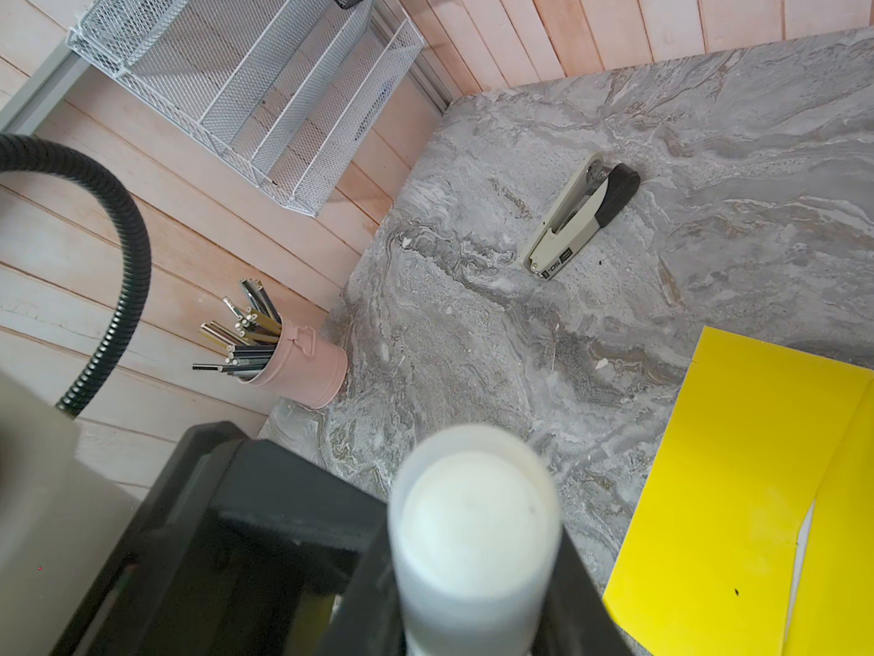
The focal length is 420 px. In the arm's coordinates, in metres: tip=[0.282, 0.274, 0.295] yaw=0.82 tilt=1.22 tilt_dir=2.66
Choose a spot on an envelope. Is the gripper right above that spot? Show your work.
Envelope: pixel (736, 492)
Spot straight below the gripper: (705, 585)
Error right in the picture ≈ 0.036 m
Error up in the picture ≈ 0.048 m
Picture right, in the arm's axes = (cos(yaw), sin(yaw)) = (cos(0.82), sin(0.82)) = (0.682, 0.731)
Picture up, in the arm's axes = (-sin(yaw), cos(yaw)) = (-0.731, 0.682)
Move = error right · picture right + error up · picture up = 0.036 · (0.682, 0.731) + 0.048 · (-0.731, 0.682) = (-0.011, 0.059) m
New position = tip + move = (0.282, 0.274) + (-0.011, 0.059) = (0.271, 0.333) m
Length of the move = √((-0.011)² + 0.059²) = 0.060 m
Lined up (within 0.02 m)? 0.060 ≥ 0.02, so no
